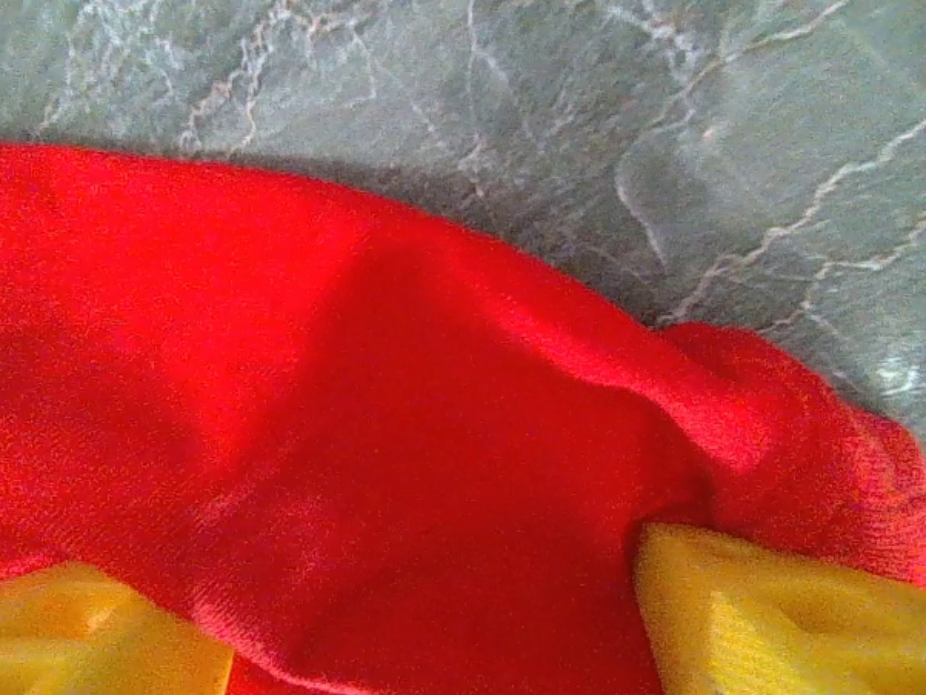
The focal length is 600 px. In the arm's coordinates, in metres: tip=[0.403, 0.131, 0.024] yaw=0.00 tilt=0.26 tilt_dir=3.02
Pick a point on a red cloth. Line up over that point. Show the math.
Red cloth: at (366, 442)
Where the gripper would land: (442, 547)
Error right in the image: about -0.009 m
Error up in the image: about 0.023 m
Image right, in the arm's axes = (cos(yaw), sin(yaw)) = (cos(0.00), sin(0.00)) = (1.000, 0.000)
Image up, in the arm's axes = (-sin(yaw), cos(yaw)) = (0.000, 1.000)
Move = error right * image right + error up * image up = -0.009 * (1.000, 0.000) + 0.023 * (0.000, 1.000) = (-0.009, 0.023) m
Target = tip + move = (0.403, 0.131) + (-0.009, 0.023) = (0.394, 0.154) m
Length of the move = sqrt((-0.009)^2 + 0.023^2) = 0.025 m
Lined up before moving (within 0.02 m)? 0.025 >= 0.02, so no
